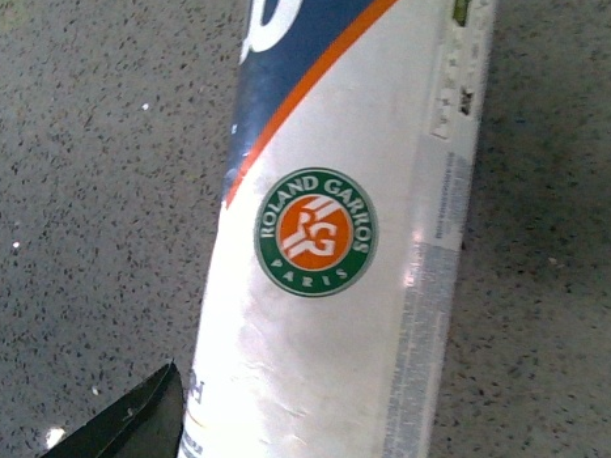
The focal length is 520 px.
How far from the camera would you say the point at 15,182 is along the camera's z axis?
0.27m

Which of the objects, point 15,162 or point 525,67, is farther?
point 15,162

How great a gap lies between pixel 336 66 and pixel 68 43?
0.19 metres

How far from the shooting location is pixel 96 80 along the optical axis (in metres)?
0.25

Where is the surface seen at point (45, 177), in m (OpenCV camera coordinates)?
(-0.123, -0.024, 0.258)

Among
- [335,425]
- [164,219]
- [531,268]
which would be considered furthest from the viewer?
[164,219]

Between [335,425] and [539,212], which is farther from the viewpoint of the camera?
[539,212]

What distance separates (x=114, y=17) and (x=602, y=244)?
0.754 feet

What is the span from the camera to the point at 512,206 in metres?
0.18

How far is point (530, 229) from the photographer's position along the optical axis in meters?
0.17

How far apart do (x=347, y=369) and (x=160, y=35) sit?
185mm

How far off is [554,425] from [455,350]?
0.133 ft

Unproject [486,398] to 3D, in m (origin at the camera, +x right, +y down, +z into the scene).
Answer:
(0.063, 0.059, 0.173)

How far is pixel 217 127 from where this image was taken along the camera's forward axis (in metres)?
0.23

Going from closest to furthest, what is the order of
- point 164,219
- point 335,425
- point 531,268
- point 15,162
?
1. point 335,425
2. point 531,268
3. point 164,219
4. point 15,162

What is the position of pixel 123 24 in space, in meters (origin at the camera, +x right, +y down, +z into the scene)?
(-0.083, -0.093, 0.251)

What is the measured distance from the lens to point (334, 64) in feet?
0.41

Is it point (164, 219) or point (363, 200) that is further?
point (164, 219)

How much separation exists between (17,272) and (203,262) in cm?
10.2

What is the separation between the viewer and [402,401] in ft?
0.42

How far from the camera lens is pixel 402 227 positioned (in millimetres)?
126

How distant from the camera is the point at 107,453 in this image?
0.08 metres

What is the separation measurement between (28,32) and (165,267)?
14.4 centimetres
